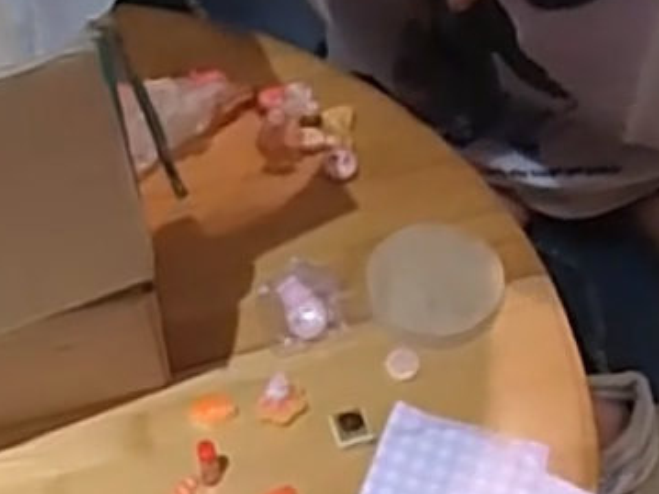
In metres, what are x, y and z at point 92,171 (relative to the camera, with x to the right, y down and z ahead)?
(-0.084, -0.027, 0.460)

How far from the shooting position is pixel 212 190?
0.69 m

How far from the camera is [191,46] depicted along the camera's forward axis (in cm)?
74.5

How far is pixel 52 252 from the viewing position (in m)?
0.48

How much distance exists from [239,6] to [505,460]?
0.57 metres

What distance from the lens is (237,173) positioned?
0.69 meters

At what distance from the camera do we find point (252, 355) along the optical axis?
62.8 cm

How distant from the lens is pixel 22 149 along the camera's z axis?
1.477 ft

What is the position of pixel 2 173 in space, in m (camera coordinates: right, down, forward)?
(-0.114, -0.026, 0.454)

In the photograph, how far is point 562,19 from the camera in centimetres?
66.4

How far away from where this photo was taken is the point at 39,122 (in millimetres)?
446

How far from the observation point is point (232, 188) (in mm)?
692

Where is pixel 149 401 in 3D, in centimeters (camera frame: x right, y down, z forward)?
(-8.6, 7.4, 61.3)

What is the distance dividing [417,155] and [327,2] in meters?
0.14
